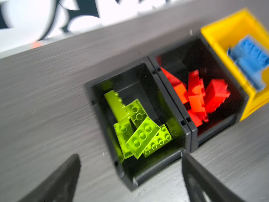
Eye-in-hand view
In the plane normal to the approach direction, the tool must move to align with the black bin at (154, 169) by 4.3 cm right and 9.5 cm down.
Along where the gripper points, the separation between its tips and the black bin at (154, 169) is 5.4 cm.
